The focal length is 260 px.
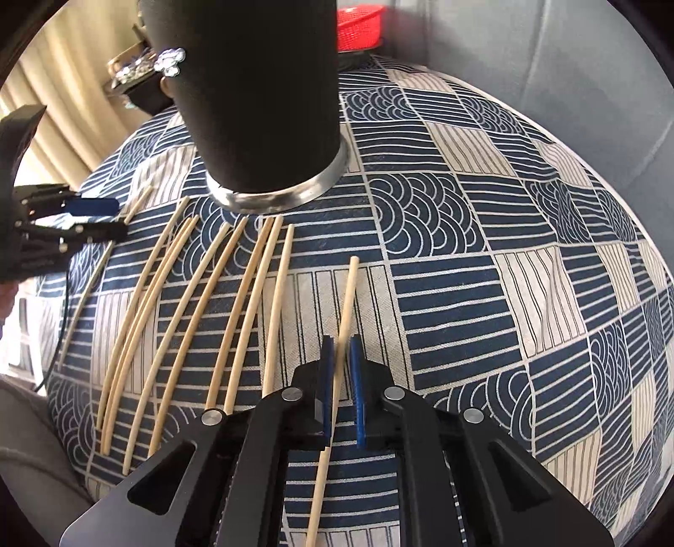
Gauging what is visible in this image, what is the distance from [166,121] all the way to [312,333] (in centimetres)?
33.6

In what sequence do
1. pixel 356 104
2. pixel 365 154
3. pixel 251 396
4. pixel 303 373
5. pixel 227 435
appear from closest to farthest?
pixel 227 435
pixel 303 373
pixel 251 396
pixel 365 154
pixel 356 104

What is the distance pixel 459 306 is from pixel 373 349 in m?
0.055

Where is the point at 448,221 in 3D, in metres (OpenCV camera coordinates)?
(0.075, -0.039, 0.159)

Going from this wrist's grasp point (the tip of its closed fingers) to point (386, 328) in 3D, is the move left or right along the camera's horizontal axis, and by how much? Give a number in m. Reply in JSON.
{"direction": "right", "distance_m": 0.025}

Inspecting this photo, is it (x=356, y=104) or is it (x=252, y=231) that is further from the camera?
(x=356, y=104)

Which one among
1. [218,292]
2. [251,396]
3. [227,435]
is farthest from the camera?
[218,292]

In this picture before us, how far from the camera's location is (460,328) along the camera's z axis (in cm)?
13.0

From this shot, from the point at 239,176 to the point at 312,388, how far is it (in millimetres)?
129

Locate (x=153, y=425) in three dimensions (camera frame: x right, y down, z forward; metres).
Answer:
(-0.110, 0.088, 0.109)

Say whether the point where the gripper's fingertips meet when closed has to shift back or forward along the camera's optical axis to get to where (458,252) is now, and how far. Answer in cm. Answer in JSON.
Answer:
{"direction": "forward", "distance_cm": 2.0}

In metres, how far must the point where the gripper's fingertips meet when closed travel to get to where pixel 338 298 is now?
0.028

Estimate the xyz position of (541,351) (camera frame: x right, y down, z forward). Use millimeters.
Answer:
(129, 45, 120)

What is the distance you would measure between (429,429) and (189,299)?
0.143 m

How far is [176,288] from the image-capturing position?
144 mm

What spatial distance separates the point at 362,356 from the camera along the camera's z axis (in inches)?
4.14

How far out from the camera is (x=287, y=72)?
9.1cm

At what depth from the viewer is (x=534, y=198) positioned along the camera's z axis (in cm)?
17.0

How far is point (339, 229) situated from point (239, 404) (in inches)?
4.56

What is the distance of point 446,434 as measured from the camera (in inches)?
2.53

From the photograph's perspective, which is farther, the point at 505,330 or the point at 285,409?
the point at 505,330

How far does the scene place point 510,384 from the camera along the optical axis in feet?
0.375

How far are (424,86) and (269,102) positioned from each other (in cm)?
25.1

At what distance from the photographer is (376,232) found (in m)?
0.156

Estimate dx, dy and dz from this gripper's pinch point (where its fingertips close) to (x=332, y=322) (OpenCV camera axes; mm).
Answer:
(-3, -14, 5)

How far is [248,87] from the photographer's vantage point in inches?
3.56
